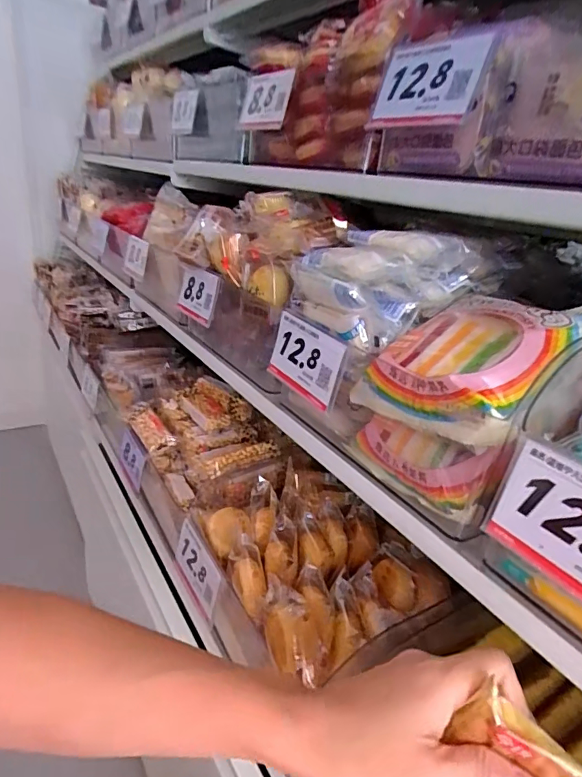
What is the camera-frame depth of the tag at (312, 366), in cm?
41.0
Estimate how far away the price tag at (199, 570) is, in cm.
48.0
